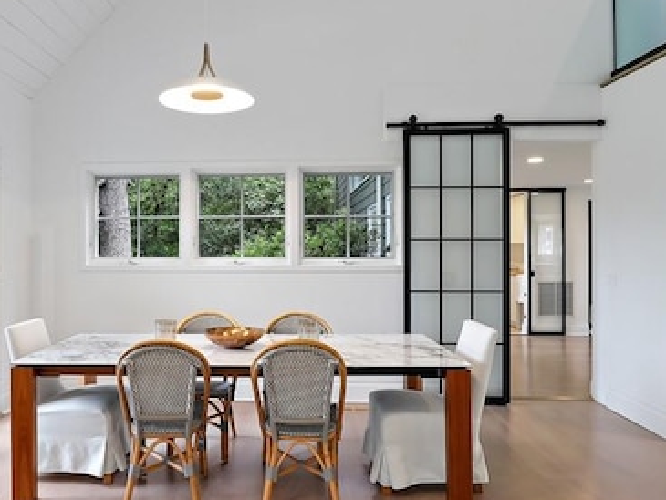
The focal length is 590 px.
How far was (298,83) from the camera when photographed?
4871 mm

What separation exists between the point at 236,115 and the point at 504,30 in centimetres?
229

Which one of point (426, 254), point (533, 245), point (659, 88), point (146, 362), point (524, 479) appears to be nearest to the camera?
point (146, 362)

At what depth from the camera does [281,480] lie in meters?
3.17

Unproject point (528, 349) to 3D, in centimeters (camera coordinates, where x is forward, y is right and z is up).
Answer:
(745, 230, -119)

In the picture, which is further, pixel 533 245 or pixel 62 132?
pixel 533 245

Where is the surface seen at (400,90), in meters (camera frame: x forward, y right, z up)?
(4.89, 0.53, 1.30)

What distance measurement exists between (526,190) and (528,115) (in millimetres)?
3803

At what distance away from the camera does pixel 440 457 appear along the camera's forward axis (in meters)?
3.13

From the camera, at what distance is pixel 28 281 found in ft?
15.4

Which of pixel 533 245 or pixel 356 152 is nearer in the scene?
pixel 356 152

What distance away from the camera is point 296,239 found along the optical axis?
4.98 meters

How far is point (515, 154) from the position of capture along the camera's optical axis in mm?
6868

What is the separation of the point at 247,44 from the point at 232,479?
338 cm

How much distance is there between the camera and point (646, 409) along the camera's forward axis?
444 cm

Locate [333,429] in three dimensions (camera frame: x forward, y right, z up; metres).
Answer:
(2.83, -0.01, -0.85)

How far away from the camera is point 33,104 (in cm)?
475

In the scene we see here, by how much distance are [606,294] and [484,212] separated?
44.5 inches

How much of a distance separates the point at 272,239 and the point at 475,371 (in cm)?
243

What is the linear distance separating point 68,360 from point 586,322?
7.61 meters

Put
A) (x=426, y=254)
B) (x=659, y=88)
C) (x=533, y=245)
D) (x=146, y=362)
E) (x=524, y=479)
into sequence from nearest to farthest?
(x=146, y=362) → (x=524, y=479) → (x=659, y=88) → (x=426, y=254) → (x=533, y=245)

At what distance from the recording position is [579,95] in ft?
16.4

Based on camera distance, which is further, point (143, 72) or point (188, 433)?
point (143, 72)
